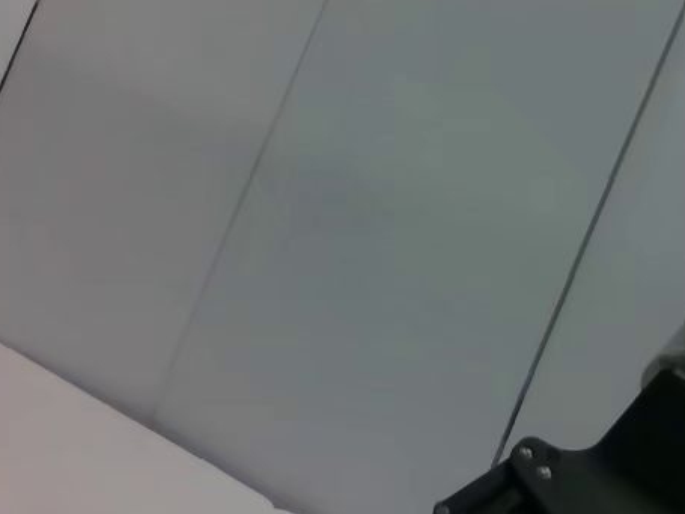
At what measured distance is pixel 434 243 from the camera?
0.915 m

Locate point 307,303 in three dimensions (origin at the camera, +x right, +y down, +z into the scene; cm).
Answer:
(-3.6, 4.9, 95.6)

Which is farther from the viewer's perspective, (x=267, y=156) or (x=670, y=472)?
(x=267, y=156)

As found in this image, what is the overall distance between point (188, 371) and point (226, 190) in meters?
0.201

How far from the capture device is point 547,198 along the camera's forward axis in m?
0.880

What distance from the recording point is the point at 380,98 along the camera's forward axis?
96.4cm

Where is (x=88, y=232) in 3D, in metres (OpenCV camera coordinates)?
(-0.291, -0.028, 1.072)

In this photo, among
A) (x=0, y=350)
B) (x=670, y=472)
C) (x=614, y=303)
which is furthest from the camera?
(x=0, y=350)

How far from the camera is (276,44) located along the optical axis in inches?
40.18

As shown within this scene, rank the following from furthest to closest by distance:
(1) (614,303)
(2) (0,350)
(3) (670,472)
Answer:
1. (2) (0,350)
2. (1) (614,303)
3. (3) (670,472)

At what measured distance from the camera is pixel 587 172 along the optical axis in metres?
0.869

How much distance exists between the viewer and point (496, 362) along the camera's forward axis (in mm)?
867

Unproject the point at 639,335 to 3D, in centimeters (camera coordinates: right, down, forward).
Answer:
(26.8, 7.1, 82.2)

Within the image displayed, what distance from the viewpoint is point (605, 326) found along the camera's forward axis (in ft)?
2.738

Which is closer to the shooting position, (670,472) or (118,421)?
(670,472)

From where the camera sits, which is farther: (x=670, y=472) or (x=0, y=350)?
(x=0, y=350)

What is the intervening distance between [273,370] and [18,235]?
1.208ft

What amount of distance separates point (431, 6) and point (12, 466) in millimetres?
595

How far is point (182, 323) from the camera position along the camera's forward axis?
3.313 ft

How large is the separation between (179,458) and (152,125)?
0.380 m

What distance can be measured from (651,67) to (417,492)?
0.461m

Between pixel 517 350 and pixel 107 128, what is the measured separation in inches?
21.40

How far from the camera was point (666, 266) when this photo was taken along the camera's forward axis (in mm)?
826
